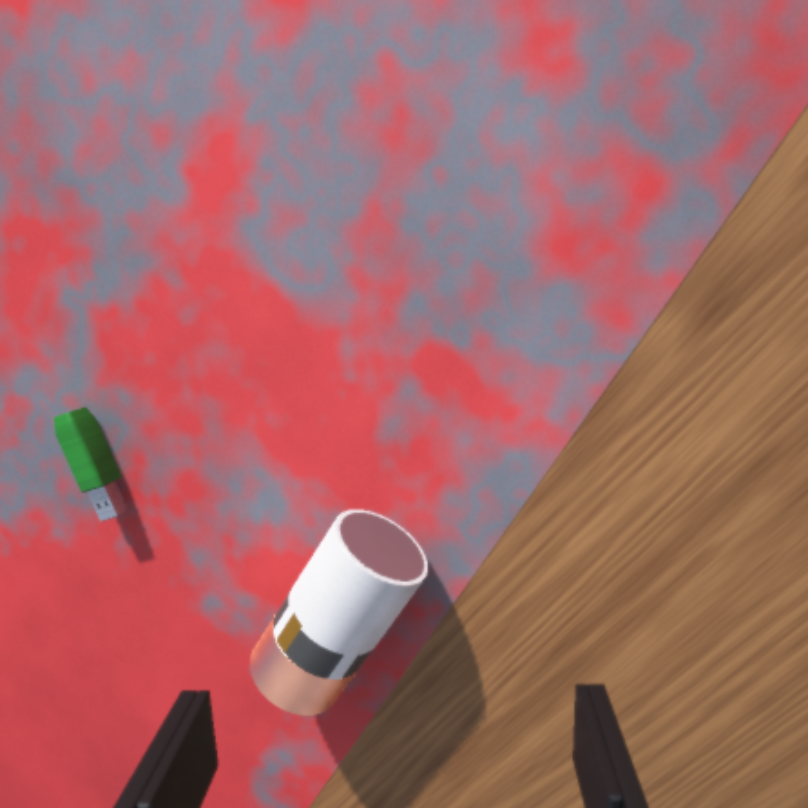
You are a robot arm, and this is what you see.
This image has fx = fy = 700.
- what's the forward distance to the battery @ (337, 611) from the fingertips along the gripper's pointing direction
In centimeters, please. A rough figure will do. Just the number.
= 8
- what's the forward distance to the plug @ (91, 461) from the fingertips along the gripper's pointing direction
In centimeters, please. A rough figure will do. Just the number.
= 13
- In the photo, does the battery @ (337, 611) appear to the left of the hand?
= Yes
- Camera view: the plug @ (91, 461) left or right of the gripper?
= left
